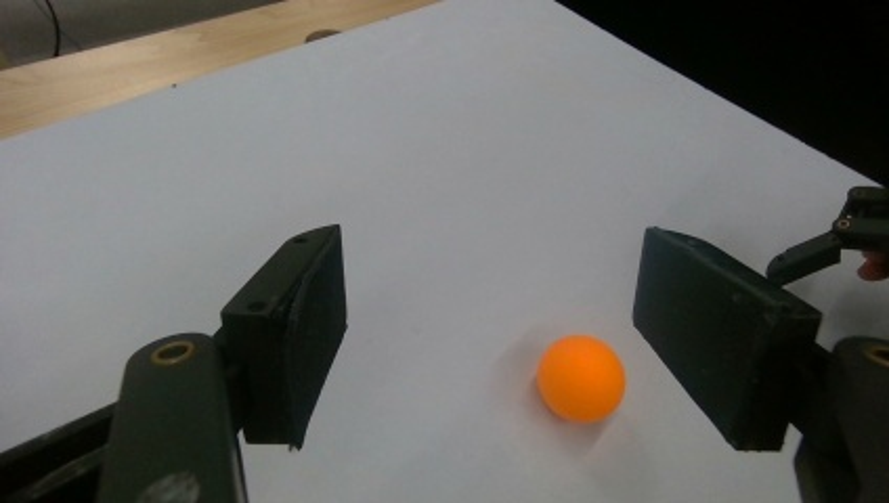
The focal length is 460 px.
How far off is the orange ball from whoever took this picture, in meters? 0.201 meters
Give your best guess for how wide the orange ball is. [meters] 0.038 meters
